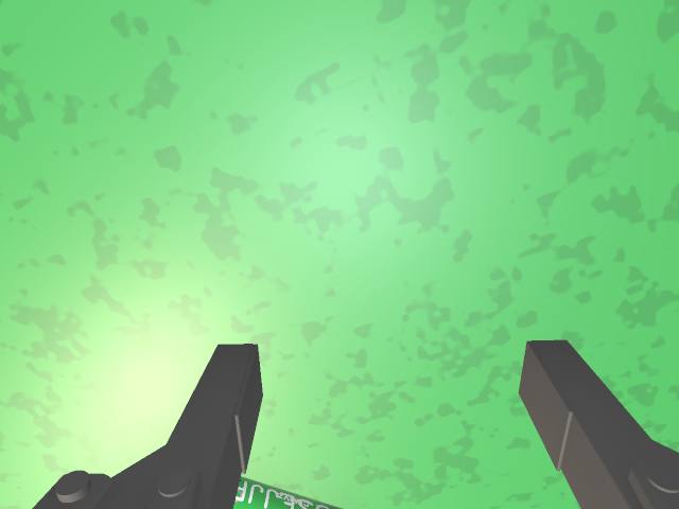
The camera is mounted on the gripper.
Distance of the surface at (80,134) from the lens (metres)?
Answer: The surface at (80,134) sits about 0.110 metres away.
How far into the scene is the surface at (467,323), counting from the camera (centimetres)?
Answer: The camera is 13.0 centimetres from the surface at (467,323).
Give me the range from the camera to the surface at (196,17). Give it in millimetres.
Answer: Somewhere near 100 millimetres.
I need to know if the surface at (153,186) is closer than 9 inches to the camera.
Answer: Yes
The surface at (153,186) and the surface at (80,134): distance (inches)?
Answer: Close to 0.7 inches.
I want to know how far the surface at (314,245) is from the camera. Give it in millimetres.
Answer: 121 millimetres from the camera.
